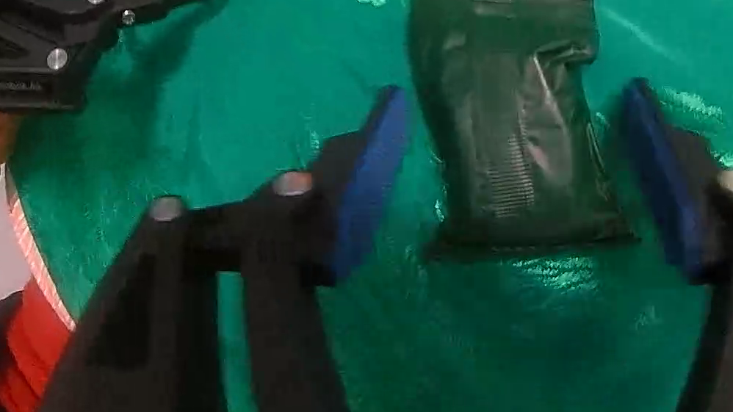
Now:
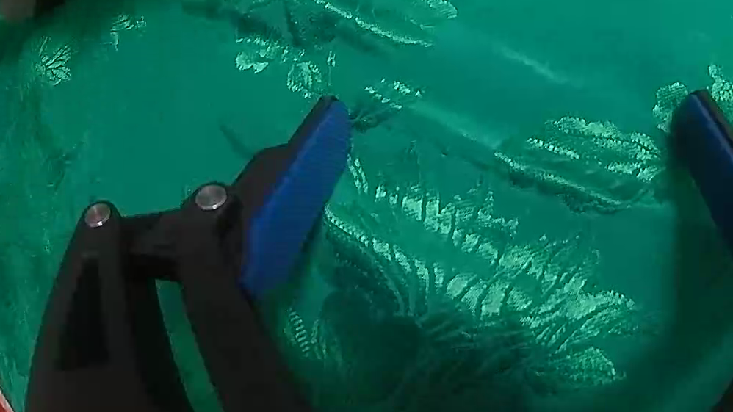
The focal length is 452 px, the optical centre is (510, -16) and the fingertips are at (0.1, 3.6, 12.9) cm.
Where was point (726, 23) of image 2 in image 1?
out of view
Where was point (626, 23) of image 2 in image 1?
[724, 6]
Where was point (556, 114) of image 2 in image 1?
[653, 82]
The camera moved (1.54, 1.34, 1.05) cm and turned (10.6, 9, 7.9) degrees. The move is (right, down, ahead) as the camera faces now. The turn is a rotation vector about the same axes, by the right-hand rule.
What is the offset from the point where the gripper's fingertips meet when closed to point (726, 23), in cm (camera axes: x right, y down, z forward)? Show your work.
Match in image 1: out of view, so can't triangulate
Depth by eye ≈ 12.9 cm
Right of the camera ≈ 6.7 cm
Down from the camera ≈ 1.2 cm
From the fingertips = (right, down, depth) - fingertips = (6.7, 1.2, 12.9) - (0.1, 3.6, 12.9) = (6.6, -2.4, 0.0) cm
Between the fingers? no
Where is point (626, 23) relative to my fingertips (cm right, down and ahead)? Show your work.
Match in image 1: (724, 6)
Lens distortion: large, but it mostly cancels out here
Without the rotation = (724, 6) rotated by (-10.6, -9, -7.9) degrees = (652, 63)
Shift in y = 63 - 23 = 40 px
Pixels from centre = 63 - (-16) = 79 px
Depth = (focal length × move down - pixels from centre × move ahead) / shift = (452 × 1.34 - 79 × 1.05) / 40 = (605.68 - 82.95) / 40 = 522.73 / 40 = 13.1 cm
Right of the camera = (x - centre x) × depth / focal length = (626 - 510) × 13.1 / 452 = 3.4 cm
Down from the camera = (y - centre y) × depth / focal length = (23 - (-16)) × 13.1 / 452 = 1.1 cm
From the fingertips = (right, down, depth) - fingertips = (3.4, 1.1, 13.1) - (0.1, 3.6, 12.9) = (3.3, -2.5, 0.2) cm
Between the fingers? no
